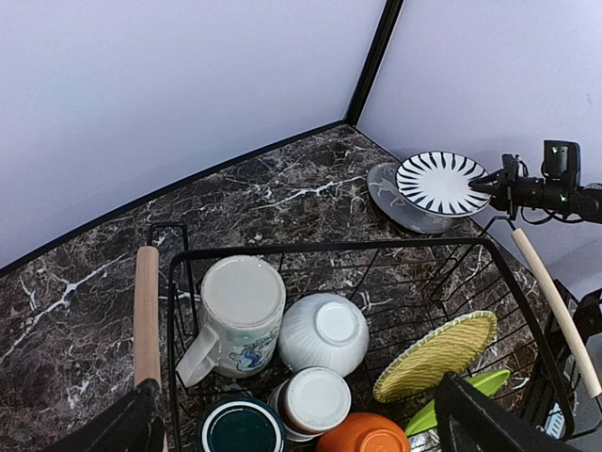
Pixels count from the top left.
<question>If you had to point to where the woven yellow plate at pixel column 452, row 346 isn't, would you point right or left of centre?</question>
<answer>left</answer>
<question>Would the horizontal pixel coordinate of the centre be smaller than that of the woven yellow plate at pixel column 452, row 346?</question>
<answer>yes</answer>
